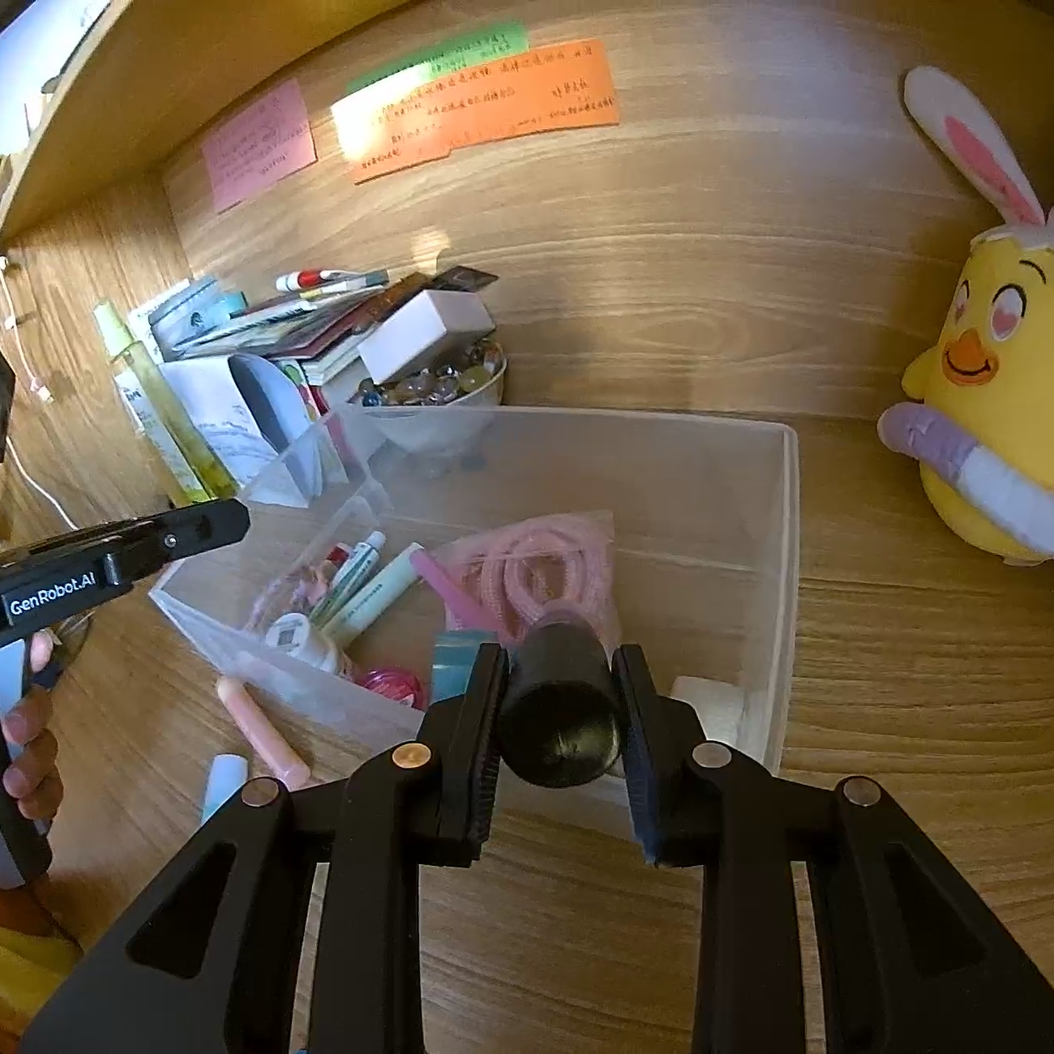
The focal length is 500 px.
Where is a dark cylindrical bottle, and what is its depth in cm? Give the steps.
Location: (560, 713)
Edges: (506, 689), (620, 714)
Apparent span = sqrt((620 - 506)^2 + (714 - 689)^2) = 117 px
Real span ≈ 2.3 cm
Depth = focal length * real span / apparent span = 500 * 2.3 / 117 = 9.8 cm
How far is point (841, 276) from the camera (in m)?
0.247
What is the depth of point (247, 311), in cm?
34.5
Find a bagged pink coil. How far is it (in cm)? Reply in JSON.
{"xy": [532, 567], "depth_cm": 22.5}
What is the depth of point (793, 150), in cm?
20.4
